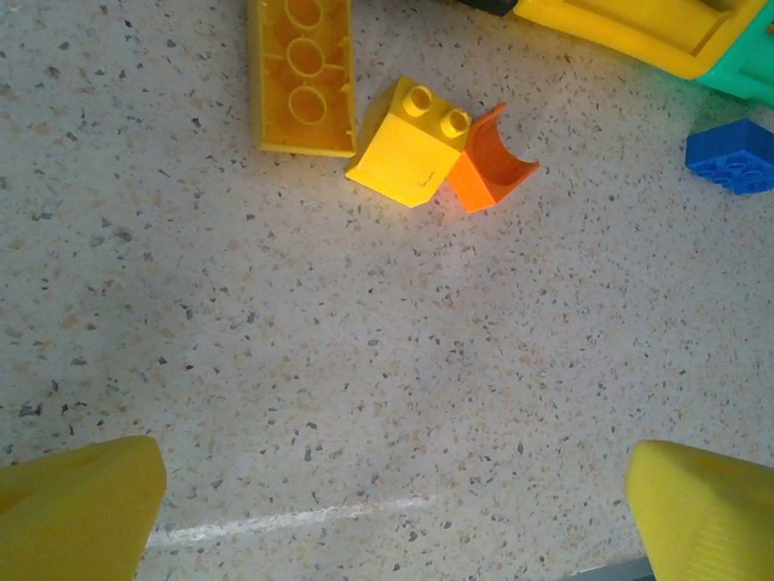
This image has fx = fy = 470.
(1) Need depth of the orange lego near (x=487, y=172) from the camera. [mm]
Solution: Roughly 191 millimeters from the viewpoint.
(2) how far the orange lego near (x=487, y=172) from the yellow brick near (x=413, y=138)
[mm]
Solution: roughly 42 millimeters
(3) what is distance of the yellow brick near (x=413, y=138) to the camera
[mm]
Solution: The depth is 164 millimeters.
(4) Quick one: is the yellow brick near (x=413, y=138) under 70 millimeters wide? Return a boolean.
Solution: True
